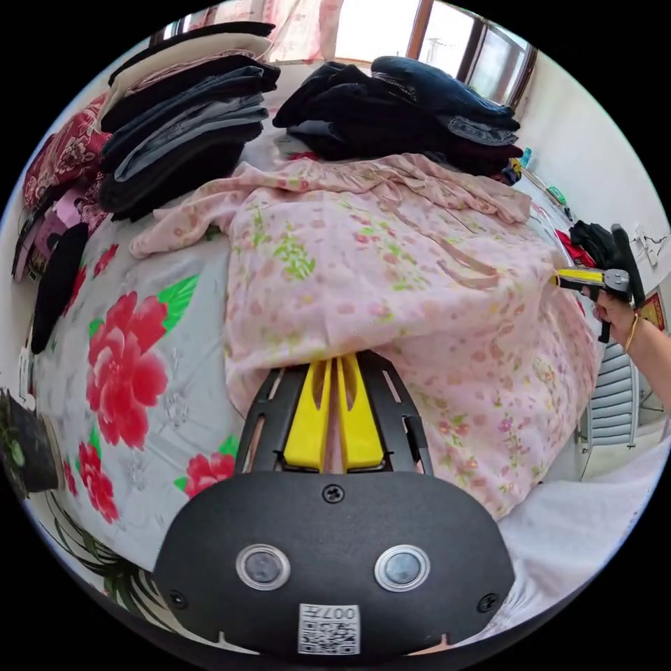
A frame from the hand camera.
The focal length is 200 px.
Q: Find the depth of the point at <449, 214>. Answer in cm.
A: 28 cm.
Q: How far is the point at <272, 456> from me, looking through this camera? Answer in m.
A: 0.06 m.
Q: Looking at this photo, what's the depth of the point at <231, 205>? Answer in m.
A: 0.22 m.
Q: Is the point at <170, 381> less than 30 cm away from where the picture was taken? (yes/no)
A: Yes.
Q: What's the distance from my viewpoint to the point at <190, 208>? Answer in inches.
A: 8 in.
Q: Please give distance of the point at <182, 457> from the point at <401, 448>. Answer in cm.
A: 21 cm.
